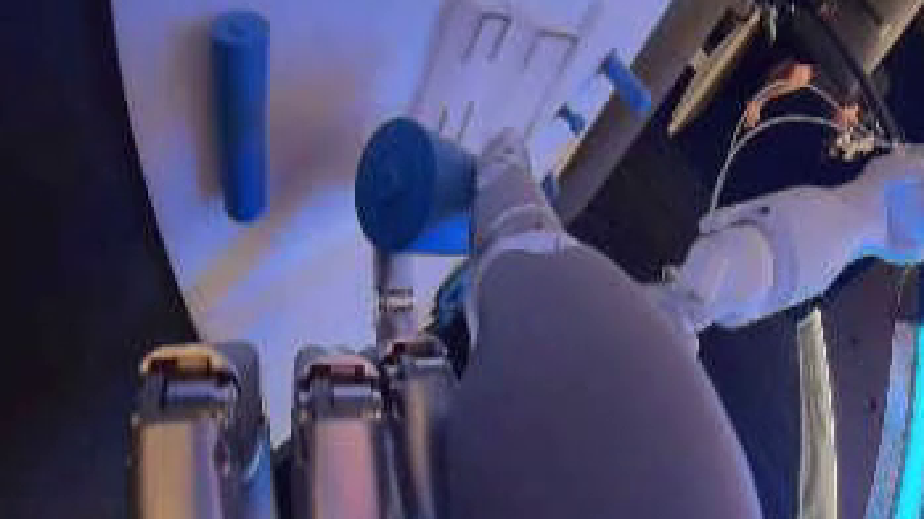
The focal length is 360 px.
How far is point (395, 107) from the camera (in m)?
0.14
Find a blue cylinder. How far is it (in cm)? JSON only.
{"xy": [236, 41], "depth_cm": 6.0}
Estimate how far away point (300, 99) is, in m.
0.10
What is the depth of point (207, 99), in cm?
7.6
